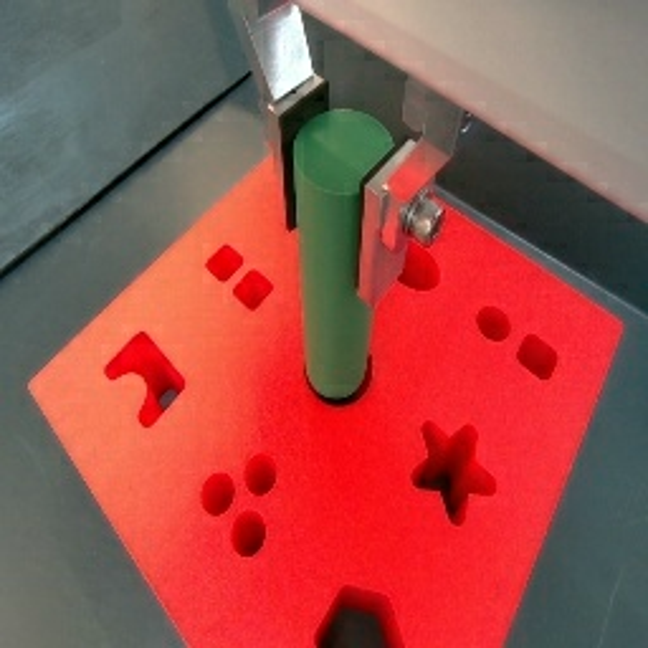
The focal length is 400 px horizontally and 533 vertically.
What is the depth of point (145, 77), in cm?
35.9
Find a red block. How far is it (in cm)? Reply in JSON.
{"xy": [254, 507], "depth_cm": 17.4}
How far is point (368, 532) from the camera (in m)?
0.169
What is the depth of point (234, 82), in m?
0.402
